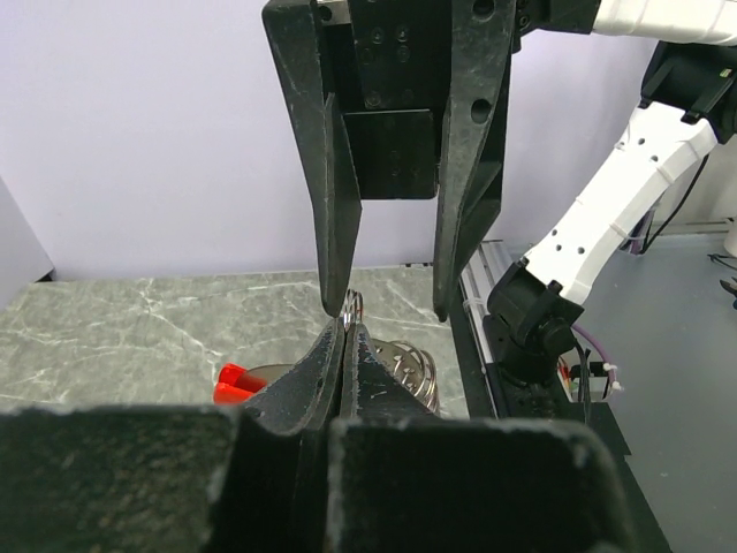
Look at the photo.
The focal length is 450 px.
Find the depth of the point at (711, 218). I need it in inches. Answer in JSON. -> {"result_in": 31.7}
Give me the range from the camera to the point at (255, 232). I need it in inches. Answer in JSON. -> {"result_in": 30.3}
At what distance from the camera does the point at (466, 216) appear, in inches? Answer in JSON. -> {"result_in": 7.1}
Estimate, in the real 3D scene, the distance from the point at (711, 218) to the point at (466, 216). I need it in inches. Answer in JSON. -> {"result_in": 33.8}
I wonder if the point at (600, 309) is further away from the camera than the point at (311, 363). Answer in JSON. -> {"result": true}
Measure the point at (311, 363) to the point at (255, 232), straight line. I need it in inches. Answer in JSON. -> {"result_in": 27.4}
